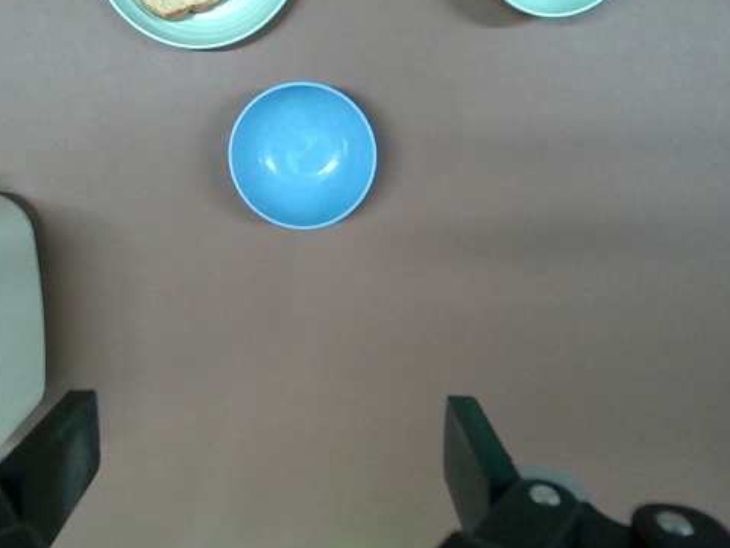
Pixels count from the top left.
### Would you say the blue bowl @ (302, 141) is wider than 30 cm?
Nope

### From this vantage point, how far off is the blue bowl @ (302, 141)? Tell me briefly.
Somewhere near 58.0 cm.

